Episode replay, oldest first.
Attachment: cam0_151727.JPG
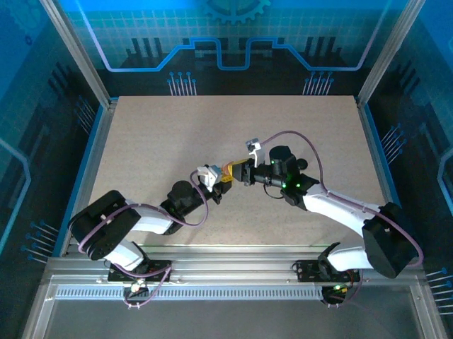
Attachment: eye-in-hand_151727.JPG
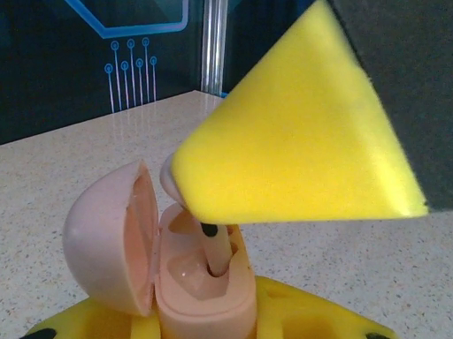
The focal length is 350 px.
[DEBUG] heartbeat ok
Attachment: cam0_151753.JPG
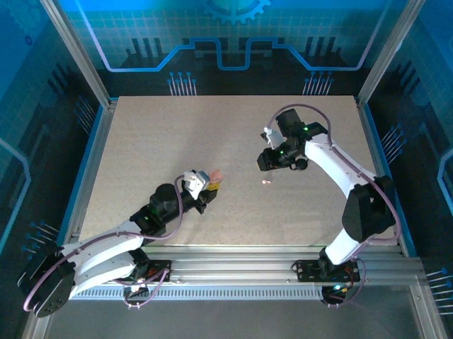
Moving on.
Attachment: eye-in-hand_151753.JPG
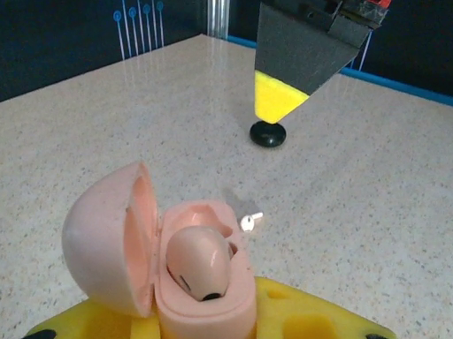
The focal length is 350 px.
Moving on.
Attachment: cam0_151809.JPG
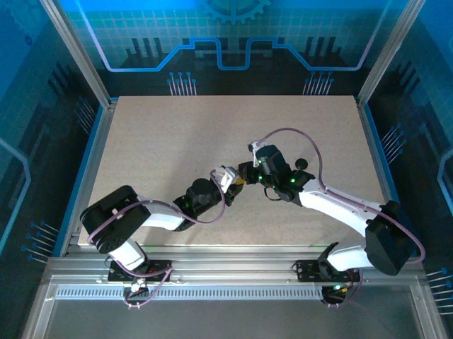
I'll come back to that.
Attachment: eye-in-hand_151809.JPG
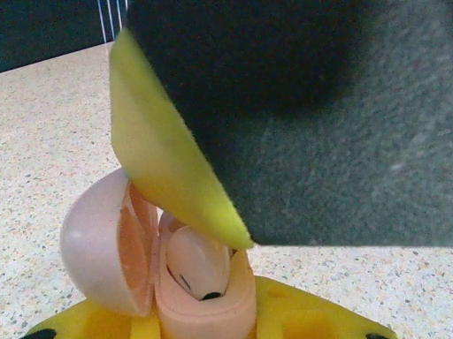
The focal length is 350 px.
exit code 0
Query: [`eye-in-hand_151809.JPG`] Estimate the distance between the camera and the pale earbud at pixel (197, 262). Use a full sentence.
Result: Along the camera's viewing axis, the pale earbud at pixel (197, 262) is 6.4 centimetres out.
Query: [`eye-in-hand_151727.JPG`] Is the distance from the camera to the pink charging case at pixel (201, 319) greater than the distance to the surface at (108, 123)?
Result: no
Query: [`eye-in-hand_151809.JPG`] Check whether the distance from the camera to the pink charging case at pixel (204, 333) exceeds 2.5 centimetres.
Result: yes
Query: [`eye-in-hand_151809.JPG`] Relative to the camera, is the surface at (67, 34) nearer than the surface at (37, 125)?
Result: no
